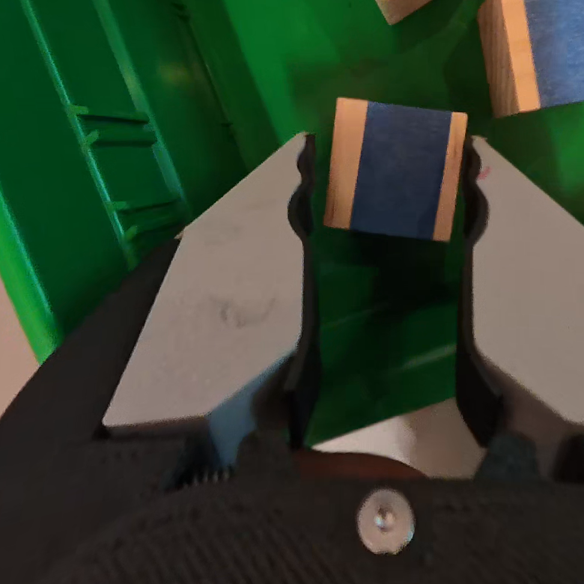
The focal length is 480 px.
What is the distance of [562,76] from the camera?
0.12 metres

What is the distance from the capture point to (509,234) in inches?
3.44

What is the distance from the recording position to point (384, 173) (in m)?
0.14

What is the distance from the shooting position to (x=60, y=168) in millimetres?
110

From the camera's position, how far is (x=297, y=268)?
8.9 cm

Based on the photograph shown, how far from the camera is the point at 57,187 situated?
10.8 centimetres

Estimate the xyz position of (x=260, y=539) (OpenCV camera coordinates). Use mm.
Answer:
(-2, 23, 57)

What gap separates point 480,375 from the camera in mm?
71

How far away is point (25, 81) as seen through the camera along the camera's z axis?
0.349 feet

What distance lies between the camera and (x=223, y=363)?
0.08m
